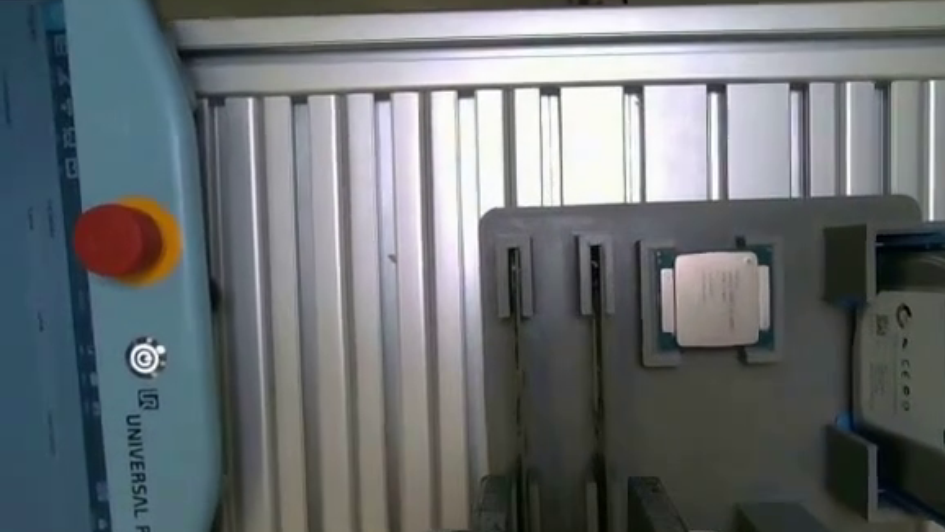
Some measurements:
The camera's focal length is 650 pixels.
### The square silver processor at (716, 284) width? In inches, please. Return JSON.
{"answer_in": 1.5}

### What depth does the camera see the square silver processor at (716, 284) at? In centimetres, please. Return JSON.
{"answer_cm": 28.8}

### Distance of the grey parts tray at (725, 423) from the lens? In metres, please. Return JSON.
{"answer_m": 0.304}

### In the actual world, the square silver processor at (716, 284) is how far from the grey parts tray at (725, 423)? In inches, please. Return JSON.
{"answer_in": 2.7}

